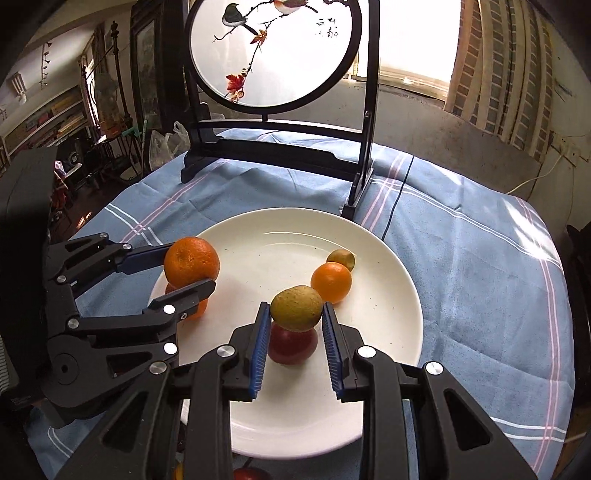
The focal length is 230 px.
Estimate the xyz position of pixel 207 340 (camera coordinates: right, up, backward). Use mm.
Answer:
(-84, -83, -189)

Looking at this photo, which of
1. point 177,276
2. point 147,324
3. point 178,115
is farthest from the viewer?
point 178,115

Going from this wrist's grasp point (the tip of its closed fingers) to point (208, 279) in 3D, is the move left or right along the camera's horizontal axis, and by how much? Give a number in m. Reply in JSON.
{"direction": "left", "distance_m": 0.065}

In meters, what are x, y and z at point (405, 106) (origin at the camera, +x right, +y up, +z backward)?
(0.439, 0.588, -0.708)

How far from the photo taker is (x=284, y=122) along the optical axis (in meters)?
0.316

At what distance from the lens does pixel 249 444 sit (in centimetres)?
11.1

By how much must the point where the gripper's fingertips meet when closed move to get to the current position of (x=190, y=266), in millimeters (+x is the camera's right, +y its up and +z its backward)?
(-78, 25, -22)

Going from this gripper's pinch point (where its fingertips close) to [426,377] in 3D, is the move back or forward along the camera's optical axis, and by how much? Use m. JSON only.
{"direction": "back", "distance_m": 0.071}

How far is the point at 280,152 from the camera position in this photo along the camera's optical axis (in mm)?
356

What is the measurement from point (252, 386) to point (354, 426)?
0.110 metres

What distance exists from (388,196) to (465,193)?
7.53 inches

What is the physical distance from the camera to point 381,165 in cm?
40.7

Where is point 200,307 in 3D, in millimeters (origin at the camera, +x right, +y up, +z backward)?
(-89, -52, -191)

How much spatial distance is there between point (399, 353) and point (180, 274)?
0.183m

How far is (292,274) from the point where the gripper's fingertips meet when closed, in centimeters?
11.2

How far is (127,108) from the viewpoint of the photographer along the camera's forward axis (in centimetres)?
127.2

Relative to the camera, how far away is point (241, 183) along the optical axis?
1.226 feet

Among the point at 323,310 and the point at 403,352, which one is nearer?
the point at 323,310

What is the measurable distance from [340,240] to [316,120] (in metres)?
0.927

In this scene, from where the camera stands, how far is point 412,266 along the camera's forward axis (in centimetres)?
25.0

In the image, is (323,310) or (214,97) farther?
(214,97)

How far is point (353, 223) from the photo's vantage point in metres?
0.249

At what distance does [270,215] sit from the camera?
0.885 feet

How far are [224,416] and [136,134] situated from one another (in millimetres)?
2076

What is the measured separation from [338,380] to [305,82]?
34.3cm

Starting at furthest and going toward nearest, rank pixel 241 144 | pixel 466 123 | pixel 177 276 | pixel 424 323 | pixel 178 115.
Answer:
1. pixel 178 115
2. pixel 466 123
3. pixel 241 144
4. pixel 424 323
5. pixel 177 276

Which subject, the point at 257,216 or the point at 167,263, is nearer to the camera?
the point at 167,263
